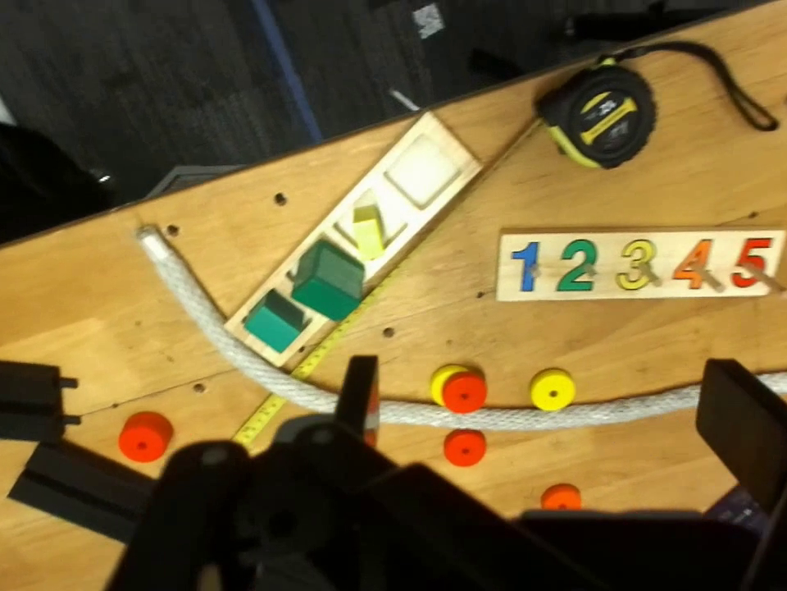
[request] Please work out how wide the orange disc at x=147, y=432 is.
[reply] For the orange disc at x=147, y=432, the width is 3.6 cm.
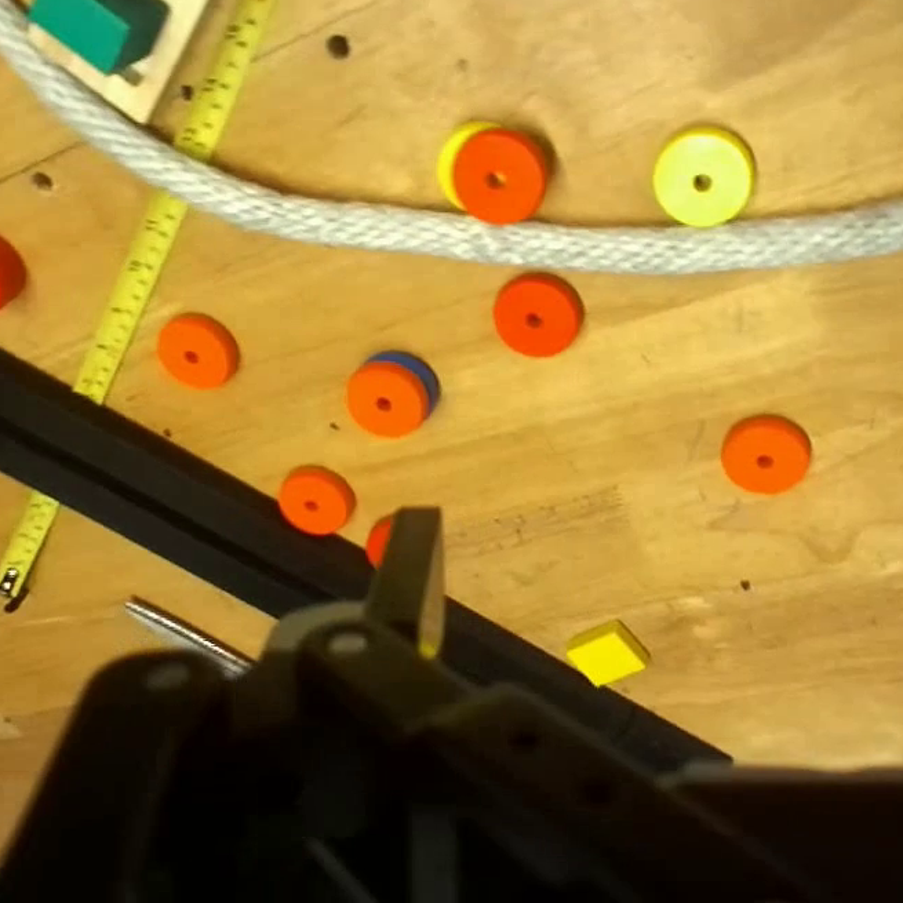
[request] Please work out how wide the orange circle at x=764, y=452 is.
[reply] For the orange circle at x=764, y=452, the width is 3.8 cm.
